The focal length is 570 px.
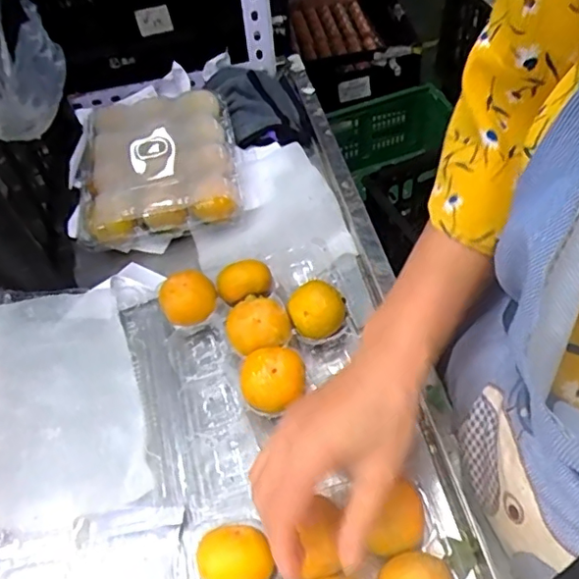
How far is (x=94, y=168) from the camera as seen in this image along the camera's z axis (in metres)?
0.606

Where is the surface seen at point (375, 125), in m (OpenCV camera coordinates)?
(0.216, -0.413, 1.436)

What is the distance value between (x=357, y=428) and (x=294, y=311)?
187 mm

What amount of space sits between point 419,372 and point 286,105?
456mm

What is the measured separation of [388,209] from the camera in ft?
3.231

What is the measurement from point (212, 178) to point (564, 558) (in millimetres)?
440

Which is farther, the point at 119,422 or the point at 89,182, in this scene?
the point at 89,182

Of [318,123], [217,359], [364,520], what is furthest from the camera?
[318,123]

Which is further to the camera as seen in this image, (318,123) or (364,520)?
(318,123)

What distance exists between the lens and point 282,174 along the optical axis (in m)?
0.625

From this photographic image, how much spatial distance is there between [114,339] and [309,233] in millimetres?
206

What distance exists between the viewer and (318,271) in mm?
549

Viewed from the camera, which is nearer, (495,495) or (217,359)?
(495,495)

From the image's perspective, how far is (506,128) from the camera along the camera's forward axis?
1.141 feet

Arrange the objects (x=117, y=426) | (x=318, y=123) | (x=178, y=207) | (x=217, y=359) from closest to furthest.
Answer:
(x=117, y=426) < (x=217, y=359) < (x=178, y=207) < (x=318, y=123)

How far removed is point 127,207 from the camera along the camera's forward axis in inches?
22.32

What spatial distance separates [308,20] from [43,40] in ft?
3.831

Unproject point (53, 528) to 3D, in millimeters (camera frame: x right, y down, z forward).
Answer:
(-163, 165, 396)

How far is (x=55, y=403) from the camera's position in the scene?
0.458m

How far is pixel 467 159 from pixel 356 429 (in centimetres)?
18.0

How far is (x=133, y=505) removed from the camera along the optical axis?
1.381 feet

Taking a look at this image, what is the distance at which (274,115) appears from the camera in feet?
2.219

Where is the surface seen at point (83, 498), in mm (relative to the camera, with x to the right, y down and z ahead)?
(-149, 152, 416)
